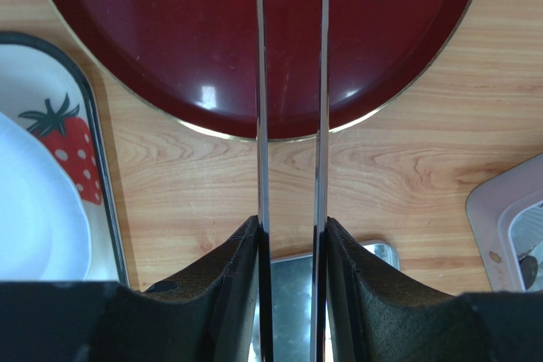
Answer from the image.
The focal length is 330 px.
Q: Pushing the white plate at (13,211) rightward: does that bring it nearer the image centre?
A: yes
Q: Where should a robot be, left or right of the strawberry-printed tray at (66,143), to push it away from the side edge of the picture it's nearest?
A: left
